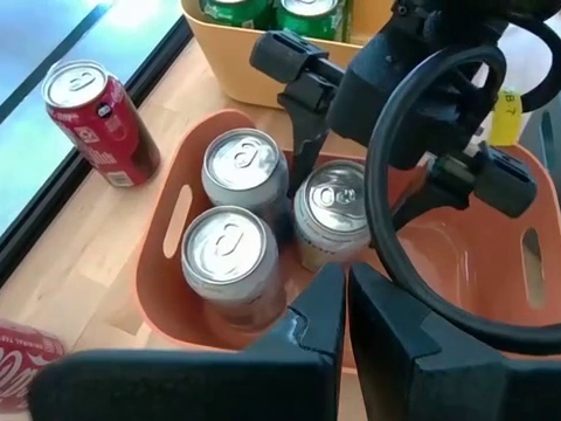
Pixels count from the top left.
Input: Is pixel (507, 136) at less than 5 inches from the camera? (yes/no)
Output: no
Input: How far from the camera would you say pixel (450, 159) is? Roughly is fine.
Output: about 8 inches
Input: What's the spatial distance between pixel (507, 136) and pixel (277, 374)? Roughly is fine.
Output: about 9 inches
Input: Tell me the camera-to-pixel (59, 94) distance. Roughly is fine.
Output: about 13 inches
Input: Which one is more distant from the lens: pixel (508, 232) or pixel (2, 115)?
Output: pixel (2, 115)
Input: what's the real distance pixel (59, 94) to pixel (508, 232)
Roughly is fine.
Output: about 15 inches
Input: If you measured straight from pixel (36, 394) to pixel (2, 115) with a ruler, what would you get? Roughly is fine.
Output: about 82 inches
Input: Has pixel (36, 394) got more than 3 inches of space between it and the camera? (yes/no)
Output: no
